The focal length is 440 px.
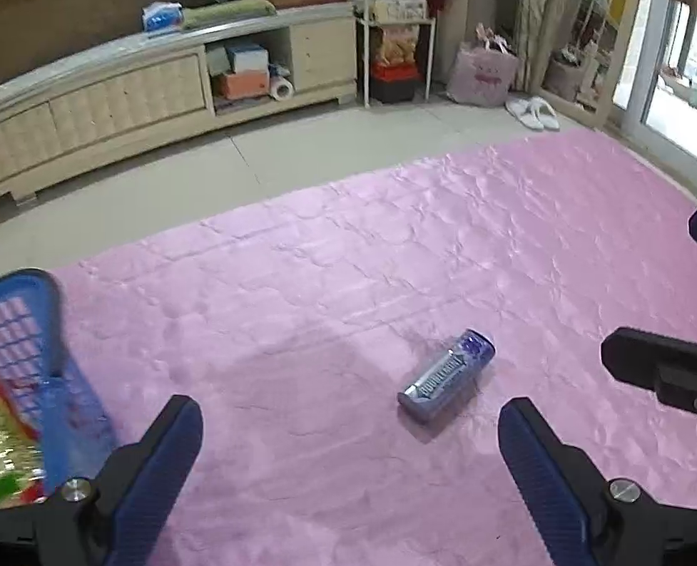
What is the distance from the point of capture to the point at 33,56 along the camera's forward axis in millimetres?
1133

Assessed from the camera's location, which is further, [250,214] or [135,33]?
[135,33]

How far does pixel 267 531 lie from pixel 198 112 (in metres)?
1.396

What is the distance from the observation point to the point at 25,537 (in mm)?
55

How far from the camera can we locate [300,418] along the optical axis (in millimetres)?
291

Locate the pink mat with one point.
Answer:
[411,244]

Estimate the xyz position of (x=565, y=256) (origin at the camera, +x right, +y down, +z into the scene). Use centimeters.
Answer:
(21.8, -2.6, 40.4)

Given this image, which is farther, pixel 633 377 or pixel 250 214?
pixel 250 214

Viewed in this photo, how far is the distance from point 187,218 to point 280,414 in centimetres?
93.8

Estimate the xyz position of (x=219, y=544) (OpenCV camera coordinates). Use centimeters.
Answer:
(-7.9, 16.1, 22.5)

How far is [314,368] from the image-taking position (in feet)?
1.050

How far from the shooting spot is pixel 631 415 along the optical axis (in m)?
0.281

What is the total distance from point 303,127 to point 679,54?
262.4 centimetres

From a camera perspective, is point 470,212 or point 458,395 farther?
point 470,212

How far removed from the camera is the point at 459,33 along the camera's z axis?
1.464 meters

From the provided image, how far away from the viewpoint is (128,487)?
73 millimetres

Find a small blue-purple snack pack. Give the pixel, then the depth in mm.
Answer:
(446,374), 293 mm

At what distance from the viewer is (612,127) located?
1.504m

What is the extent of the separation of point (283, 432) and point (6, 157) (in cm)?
140.5
